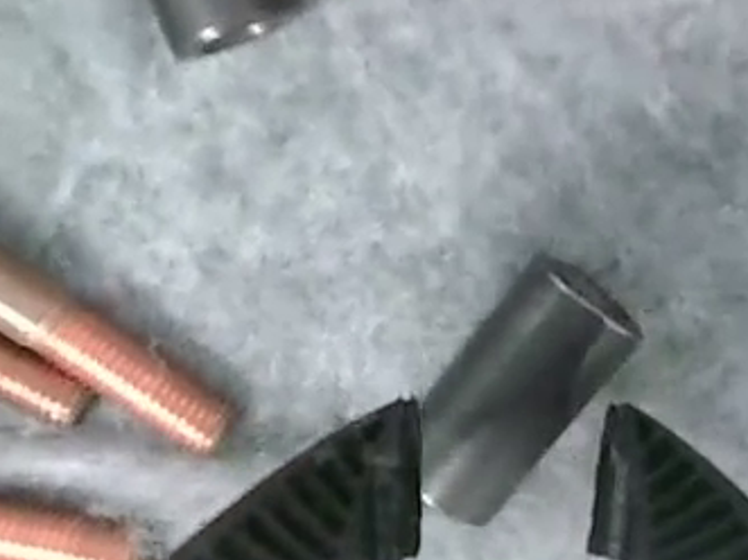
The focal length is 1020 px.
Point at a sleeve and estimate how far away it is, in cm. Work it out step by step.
Location: (529, 387)
Endpoints: (461, 350), (561, 434)
Apparent size = sqrt((561 - 461)^2 + (434 - 350)^2) = 131 px
Physical size ≈ 1.8 cm
Distance = focal length * physical size / apparent size = 1020 * 1.8 / 131 = 14.0 cm
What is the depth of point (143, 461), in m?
0.15
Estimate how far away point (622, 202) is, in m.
0.14
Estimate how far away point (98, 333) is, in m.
0.15
